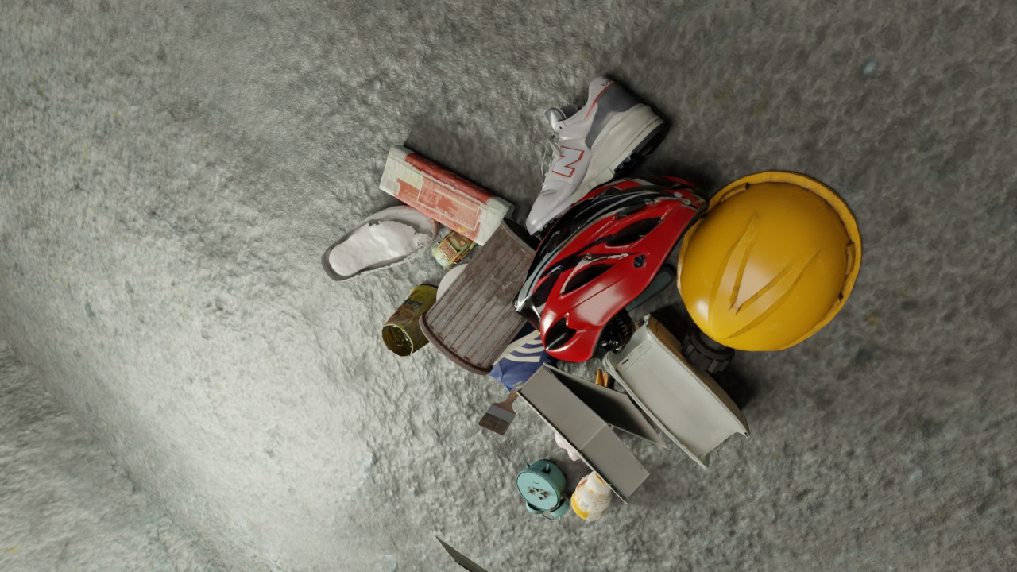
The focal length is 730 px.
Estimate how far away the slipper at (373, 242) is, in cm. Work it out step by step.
Edges: (327, 275), (436, 221)
Real span across the line of sight ≈ 20.4 cm
Span in the image = √((436 - 327)² + (275 - 221)²) = 122 px
Depth = focal length · real span / span in the image = 730 · 20.4 / 122 = 122.1 cm
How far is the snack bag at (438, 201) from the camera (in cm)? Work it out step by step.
Edges: (384, 165), (499, 225)
Real span across the line of sight ≈ 19.9 cm
Span in the image = √((499 - 384)² + (225 - 165)²) = 130 px
Depth = focal length · real span / span in the image = 730 · 19.9 / 130 = 111.7 cm
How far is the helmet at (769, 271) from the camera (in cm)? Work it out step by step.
Edges: (768, 171), (768, 352)
Real span across the line of sight ≈ 21.5 cm
Span in the image = 352 - 171 = 181 px
Depth = focal length · real span / span in the image = 730 · 21.5 / 181 = 86.7 cm
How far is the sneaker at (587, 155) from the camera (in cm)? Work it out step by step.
Edges: (525, 224), (667, 123)
Real span across the line of sight ≈ 22.6 cm
Span in the image = √((667 - 525)² + (224 - 123)²) = 174 px
Depth = focal length · real span / span in the image = 730 · 22.6 / 174 = 94.8 cm
